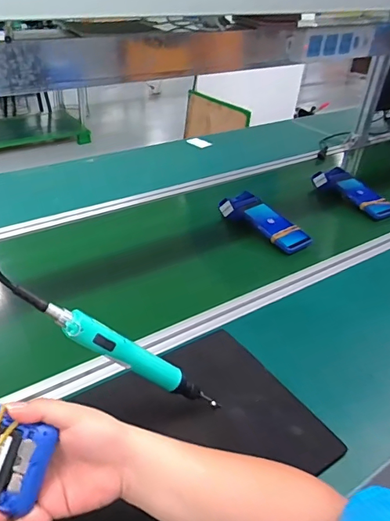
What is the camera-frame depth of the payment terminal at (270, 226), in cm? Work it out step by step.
Edge pixels: (225, 198), (307, 246)
Physical span parallel to the image plane ≈ 21.9 cm
Span in the image = sqrt((307 - 225)^2 + (246 - 198)^2) = 95 px
Focal length ≈ 440 px
Distance = focal length * physical span / span in the image = 440 * 21.9 / 95 = 101.4 cm
